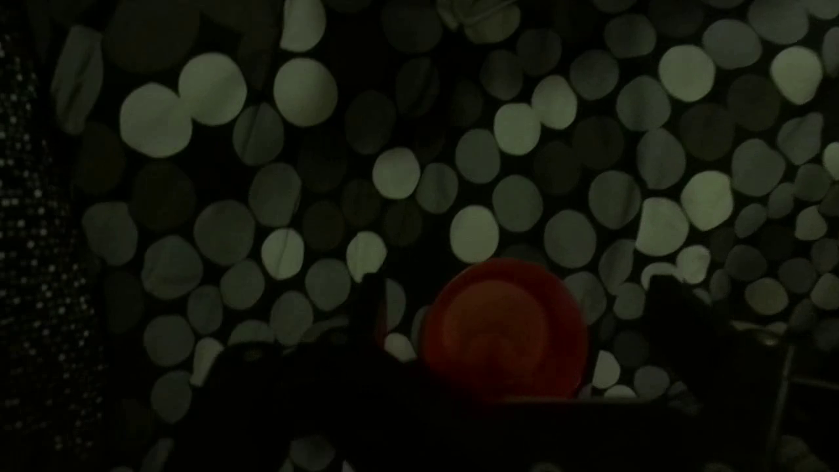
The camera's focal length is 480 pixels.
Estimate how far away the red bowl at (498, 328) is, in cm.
36.9
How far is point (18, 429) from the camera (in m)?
0.331
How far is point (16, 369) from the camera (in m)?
0.333
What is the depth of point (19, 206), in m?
0.345
